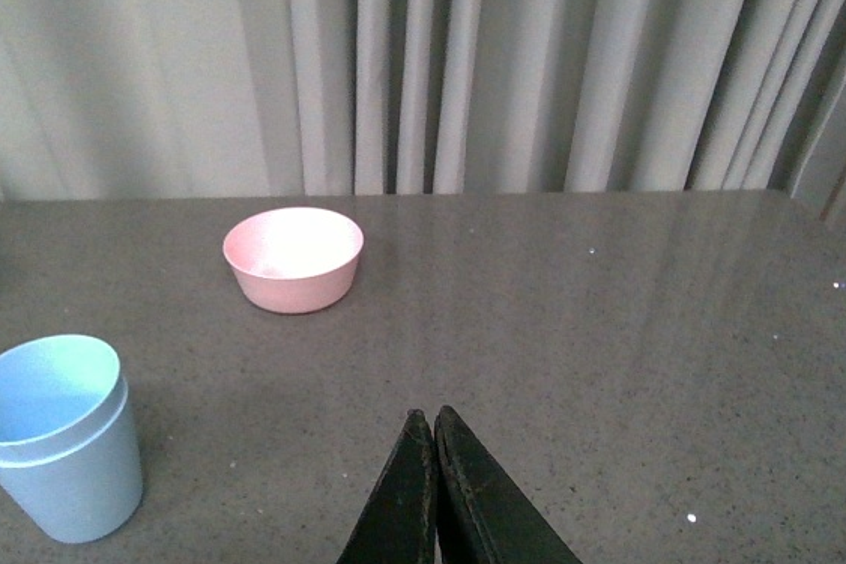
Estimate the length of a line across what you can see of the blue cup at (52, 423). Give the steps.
True size ~ 11.3 cm
Edges: (14, 347), (107, 533)
Apparent size = sqrt((107 - 14)**2 + (533 - 347)**2) = 208 px
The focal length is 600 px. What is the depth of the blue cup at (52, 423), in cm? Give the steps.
Distance = focal length * true size / apparent size = 600 * 11.3 / 208 = 32.6 cm
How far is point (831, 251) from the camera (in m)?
0.588
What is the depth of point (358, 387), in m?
0.428
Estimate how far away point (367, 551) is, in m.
0.067
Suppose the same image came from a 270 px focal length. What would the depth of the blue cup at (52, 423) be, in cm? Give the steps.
Distance = focal length * true size / apparent size = 270 * 11.3 / 208 = 14.7 cm
